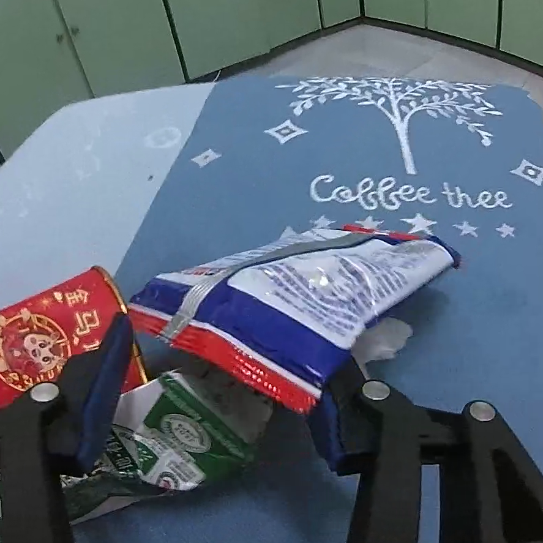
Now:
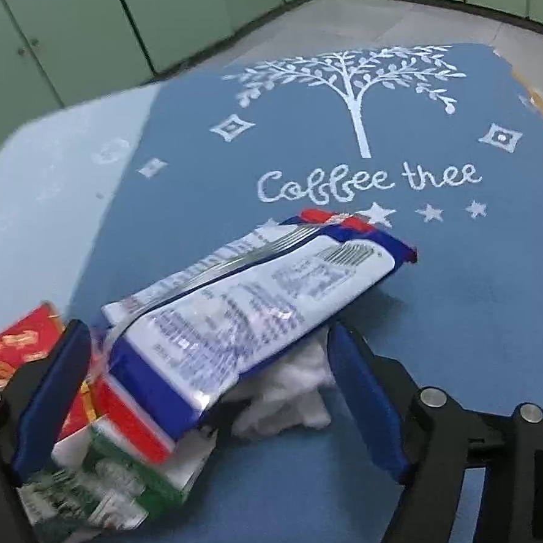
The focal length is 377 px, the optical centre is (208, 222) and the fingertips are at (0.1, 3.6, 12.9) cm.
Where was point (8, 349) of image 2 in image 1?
[56, 305]
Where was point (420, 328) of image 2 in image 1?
[452, 330]
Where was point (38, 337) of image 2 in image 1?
[90, 297]
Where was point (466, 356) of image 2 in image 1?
[492, 358]
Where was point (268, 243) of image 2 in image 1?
[327, 239]
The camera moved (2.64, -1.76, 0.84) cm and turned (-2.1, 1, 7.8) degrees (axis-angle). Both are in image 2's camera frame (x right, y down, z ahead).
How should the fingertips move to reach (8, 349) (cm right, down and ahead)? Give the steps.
Match in image 1: (56, 305)
Lens distortion: too large to triangulate
Depth ≈ 14.9 cm
Right of the camera ≈ -9.2 cm
Down from the camera ≈ 5.9 cm
Offset = (right, down, depth) − fingertips = (-9.2, 5.9, 14.9) − (0.1, 3.6, 12.9) = (-9.3, 2.3, 2.0) cm
Would closing now pinch that exact spot? no
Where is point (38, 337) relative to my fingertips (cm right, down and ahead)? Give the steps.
Match in image 1: (90, 297)
Lens distortion: too large to triangulate
Depth ≈ 15.5 cm
Right of the camera ≈ -7.8 cm
Down from the camera ≈ 5.3 cm
Offset = (right, down, depth) − fingertips = (-7.8, 5.3, 15.5) − (0.1, 3.6, 12.9) = (-7.9, 1.7, 2.6) cm
Would closing now pinch that exact spot? no
